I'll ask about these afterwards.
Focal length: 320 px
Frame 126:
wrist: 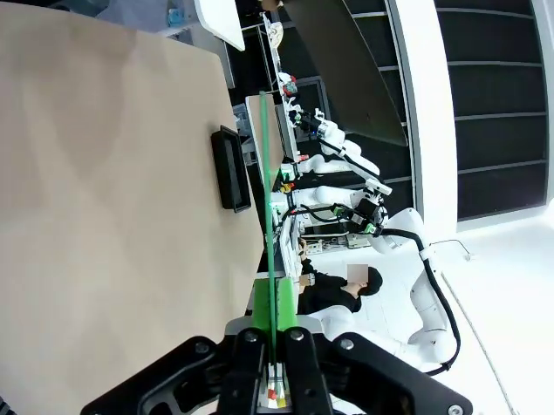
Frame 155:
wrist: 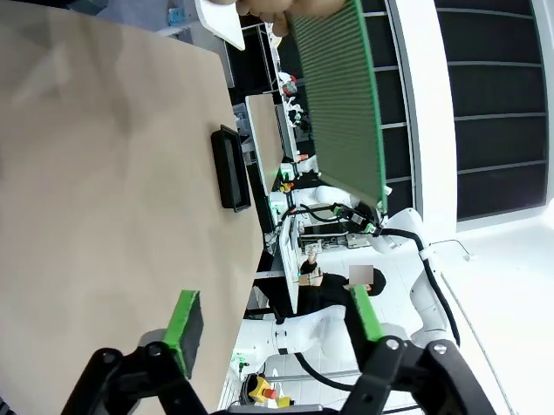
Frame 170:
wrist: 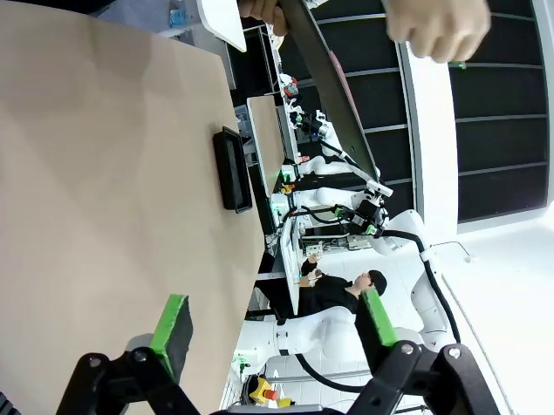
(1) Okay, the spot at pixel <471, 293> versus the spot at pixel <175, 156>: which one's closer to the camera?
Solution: The spot at pixel <175, 156>.
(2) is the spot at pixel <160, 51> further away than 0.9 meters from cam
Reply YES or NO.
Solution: NO.
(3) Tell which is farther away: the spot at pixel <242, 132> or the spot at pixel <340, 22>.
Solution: The spot at pixel <340, 22>.
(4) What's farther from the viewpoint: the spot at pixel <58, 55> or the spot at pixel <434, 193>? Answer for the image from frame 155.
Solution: The spot at pixel <434, 193>.
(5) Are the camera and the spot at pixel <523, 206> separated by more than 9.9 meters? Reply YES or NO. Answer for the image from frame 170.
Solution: NO.
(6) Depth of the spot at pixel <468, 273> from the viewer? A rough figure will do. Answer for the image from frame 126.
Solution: 3.6 meters.
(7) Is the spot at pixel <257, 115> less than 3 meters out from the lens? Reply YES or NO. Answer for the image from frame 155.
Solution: YES.
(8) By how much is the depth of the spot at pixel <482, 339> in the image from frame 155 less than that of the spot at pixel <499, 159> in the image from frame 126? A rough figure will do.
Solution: 1.5 meters.
